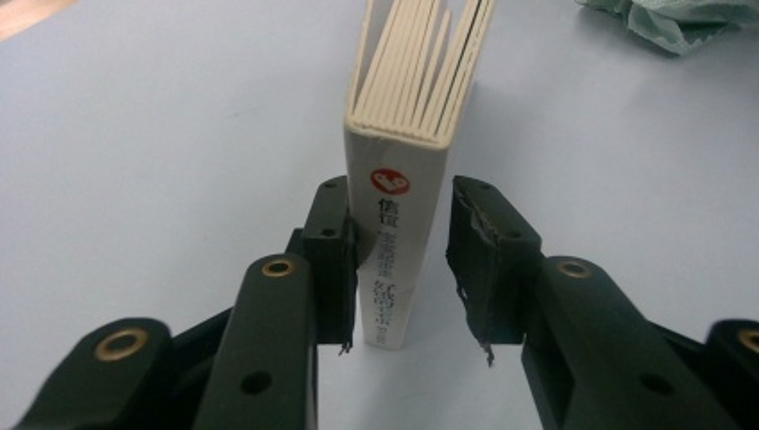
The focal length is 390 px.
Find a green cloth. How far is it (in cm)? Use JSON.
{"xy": [679, 22], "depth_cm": 25.6}
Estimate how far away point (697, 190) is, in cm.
20.3
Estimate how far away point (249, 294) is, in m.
0.07
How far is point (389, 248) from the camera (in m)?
0.09
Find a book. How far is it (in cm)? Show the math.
Location: (414, 63)
Edge pixels: (346, 149), (444, 175)
Apparent size = √((444 − 346)² + (175 − 149)²) = 101 px
Physical size ≈ 1.9 cm
Depth = focal length × physical size / apparent size = 390 × 1.9 / 101 = 7.3 cm
